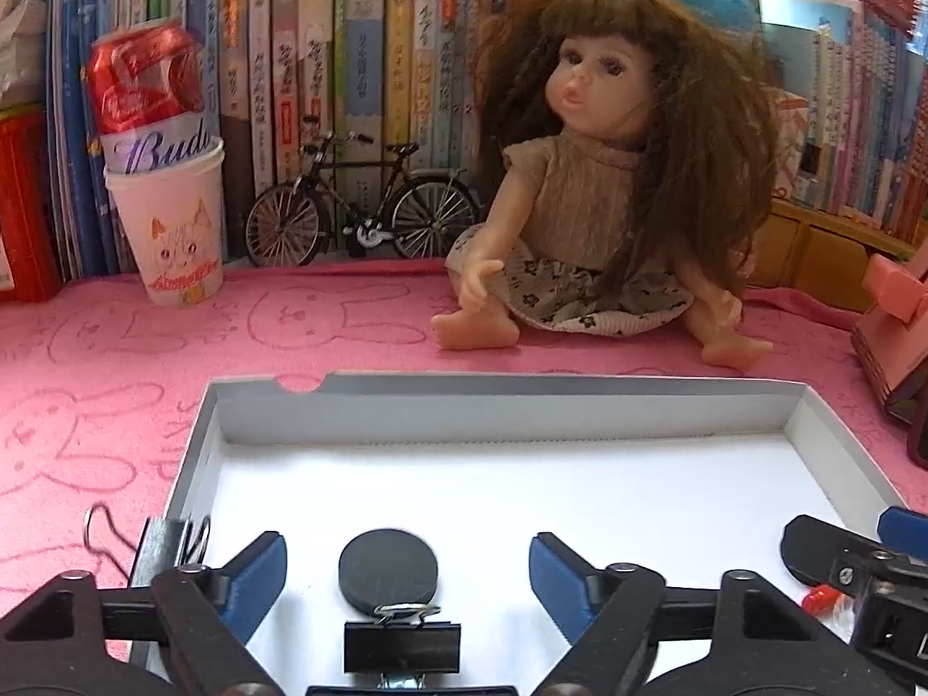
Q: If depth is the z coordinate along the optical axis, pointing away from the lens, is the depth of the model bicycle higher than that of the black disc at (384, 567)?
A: yes
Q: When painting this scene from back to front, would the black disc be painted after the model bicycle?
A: yes
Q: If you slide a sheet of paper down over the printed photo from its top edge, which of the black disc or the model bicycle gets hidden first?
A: the model bicycle
